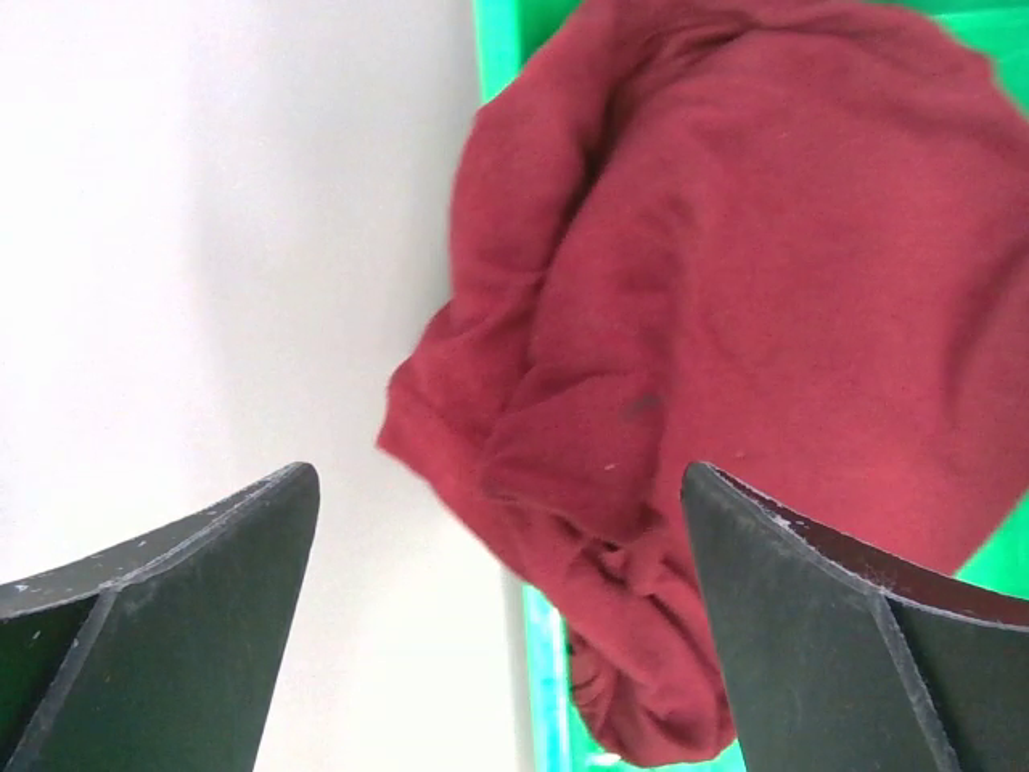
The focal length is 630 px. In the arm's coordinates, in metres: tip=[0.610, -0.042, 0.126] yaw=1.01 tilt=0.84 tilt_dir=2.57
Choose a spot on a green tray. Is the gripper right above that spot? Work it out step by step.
Green tray: pixel (512, 28)
Going straight down, the gripper lands at: (498, 466)
Offset right in the picture ≈ 0.003 m
Offset up in the picture ≈ 0.123 m
Picture right, in the arm's axes = (cos(yaw), sin(yaw)) = (cos(1.01), sin(1.01)) = (0.532, 0.847)
Picture up, in the arm's axes = (-sin(yaw), cos(yaw)) = (-0.847, 0.532)
Move = offset right × picture right + offset up × picture up = 0.003 × (0.532, 0.847) + 0.123 × (-0.847, 0.532) = (-0.103, 0.068) m
Goal = tip + move = (0.610, -0.042) + (-0.103, 0.068) = (0.507, 0.026) m
Distance to move = √((-0.103)² + 0.068²) = 0.123 m
Lined up (within 0.02 m)? 0.123 ≥ 0.02, so no
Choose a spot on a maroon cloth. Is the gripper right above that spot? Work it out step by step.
Maroon cloth: pixel (742, 229)
Going straight down, the gripper lands at: (498, 466)
Offset right in the picture ≈ 0.086 m
Offset up in the picture ≈ 0.075 m
Picture right, in the arm's axes = (cos(yaw), sin(yaw)) = (cos(1.01), sin(1.01)) = (0.532, 0.847)
Picture up, in the arm's axes = (-sin(yaw), cos(yaw)) = (-0.847, 0.532)
Move = offset right × picture right + offset up × picture up = 0.086 × (0.532, 0.847) + 0.075 × (-0.847, 0.532) = (-0.018, 0.113) m
Goal = tip + move = (0.610, -0.042) + (-0.018, 0.113) = (0.592, 0.071) m
Distance to move = √((-0.018)² + 0.113²) = 0.114 m
Lined up (within 0.02 m)? 0.114 ≥ 0.02, so no
